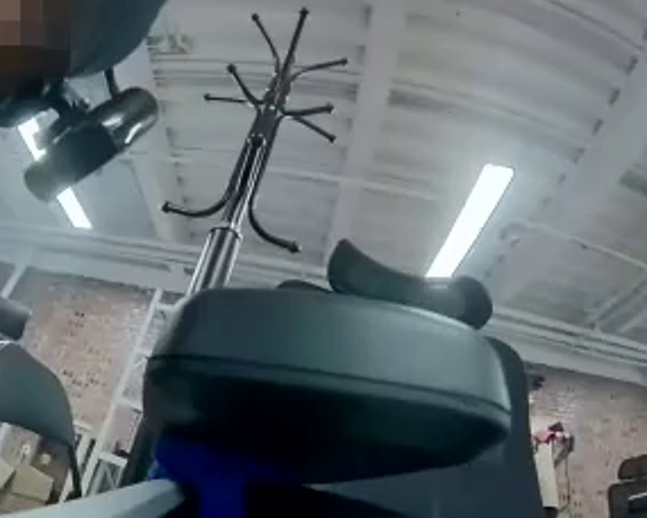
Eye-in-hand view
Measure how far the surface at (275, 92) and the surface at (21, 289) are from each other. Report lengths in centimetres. 329.5
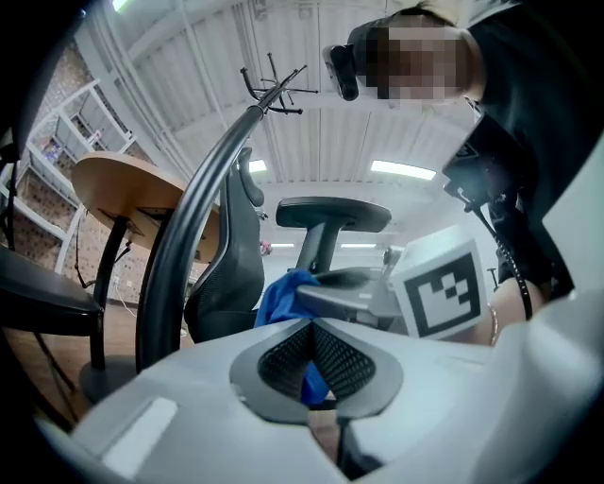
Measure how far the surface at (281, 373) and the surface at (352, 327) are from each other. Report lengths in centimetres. 5.5
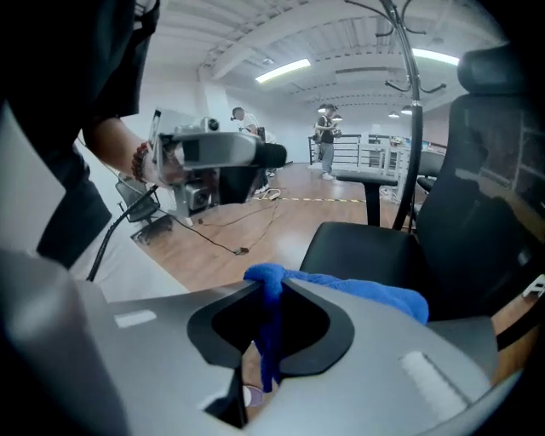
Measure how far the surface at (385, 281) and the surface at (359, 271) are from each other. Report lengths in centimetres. 9.3
